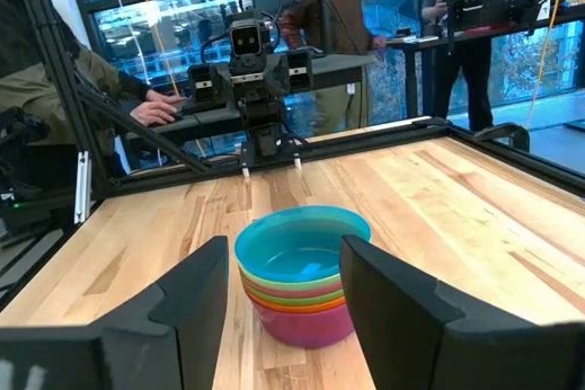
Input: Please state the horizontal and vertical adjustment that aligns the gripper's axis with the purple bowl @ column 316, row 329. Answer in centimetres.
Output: 3.9 cm right, then 15.1 cm down.
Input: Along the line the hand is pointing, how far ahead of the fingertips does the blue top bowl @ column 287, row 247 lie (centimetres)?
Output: 22.1 cm.
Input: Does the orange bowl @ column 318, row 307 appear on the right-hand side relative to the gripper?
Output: Yes.
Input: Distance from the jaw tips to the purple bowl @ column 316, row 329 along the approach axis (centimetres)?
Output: 13.5 cm.
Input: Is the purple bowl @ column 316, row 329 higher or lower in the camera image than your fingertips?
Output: Lower.
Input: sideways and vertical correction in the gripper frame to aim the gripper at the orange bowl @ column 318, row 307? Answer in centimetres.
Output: 3.8 cm right, then 12.3 cm down.
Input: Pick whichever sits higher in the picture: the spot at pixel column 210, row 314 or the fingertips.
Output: The fingertips.
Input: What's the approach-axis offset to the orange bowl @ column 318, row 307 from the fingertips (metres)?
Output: 0.128 m.
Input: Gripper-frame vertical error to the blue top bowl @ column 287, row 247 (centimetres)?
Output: 12.6 cm down.
